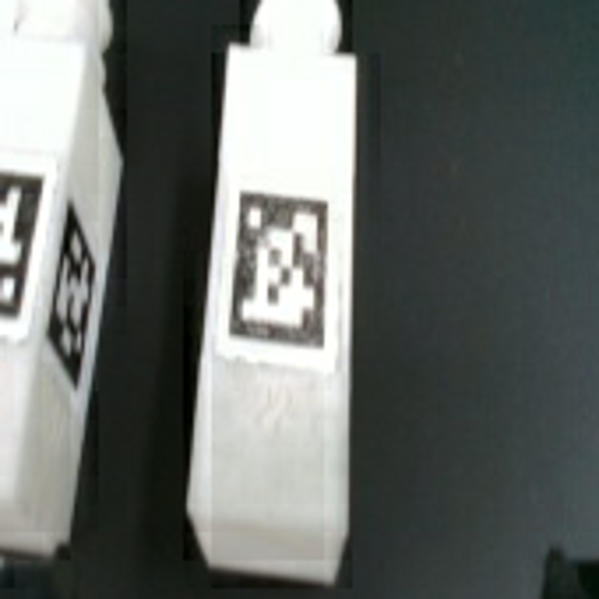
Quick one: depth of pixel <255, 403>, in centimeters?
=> About 10.8 cm.
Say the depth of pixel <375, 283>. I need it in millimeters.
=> About 149 mm.
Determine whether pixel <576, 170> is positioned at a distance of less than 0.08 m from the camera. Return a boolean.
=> False
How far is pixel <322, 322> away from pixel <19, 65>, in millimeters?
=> About 79 mm.
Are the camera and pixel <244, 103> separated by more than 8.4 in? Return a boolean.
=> False
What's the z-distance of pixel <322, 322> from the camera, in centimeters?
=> About 11.2 cm.
